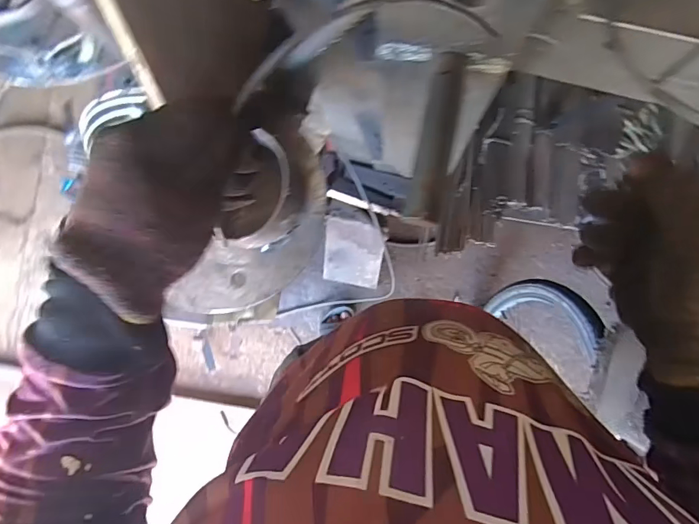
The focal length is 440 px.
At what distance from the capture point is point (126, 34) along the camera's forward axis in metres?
0.381

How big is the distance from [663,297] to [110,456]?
0.376 metres

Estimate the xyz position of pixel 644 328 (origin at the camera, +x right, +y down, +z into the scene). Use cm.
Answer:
(21.6, 4.9, 32.5)

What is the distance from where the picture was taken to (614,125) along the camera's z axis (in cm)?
88.0

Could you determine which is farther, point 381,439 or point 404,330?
point 404,330

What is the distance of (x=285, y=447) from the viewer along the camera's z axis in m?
0.220

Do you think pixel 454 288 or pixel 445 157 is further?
pixel 454 288

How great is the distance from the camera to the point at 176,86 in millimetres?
406

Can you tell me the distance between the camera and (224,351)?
136.2cm

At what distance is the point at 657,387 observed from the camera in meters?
0.324

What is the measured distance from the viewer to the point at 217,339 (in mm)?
1356

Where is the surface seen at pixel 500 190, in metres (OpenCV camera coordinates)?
(0.296, -0.141, 0.866)

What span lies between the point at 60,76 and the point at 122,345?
505mm

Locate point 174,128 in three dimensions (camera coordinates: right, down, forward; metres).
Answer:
(-0.099, -0.075, 0.248)

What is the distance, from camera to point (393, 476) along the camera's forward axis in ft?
0.655

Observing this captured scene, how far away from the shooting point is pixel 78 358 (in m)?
0.232

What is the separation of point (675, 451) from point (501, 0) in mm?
345

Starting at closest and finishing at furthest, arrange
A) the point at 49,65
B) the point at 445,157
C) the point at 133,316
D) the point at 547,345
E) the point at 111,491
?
the point at 133,316
the point at 111,491
the point at 445,157
the point at 49,65
the point at 547,345

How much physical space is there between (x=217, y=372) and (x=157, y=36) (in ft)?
3.593

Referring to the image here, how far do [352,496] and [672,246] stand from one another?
260mm

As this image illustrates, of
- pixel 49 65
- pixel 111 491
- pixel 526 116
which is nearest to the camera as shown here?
pixel 111 491

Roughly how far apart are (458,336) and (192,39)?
373 mm

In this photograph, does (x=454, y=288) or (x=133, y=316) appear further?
(x=454, y=288)
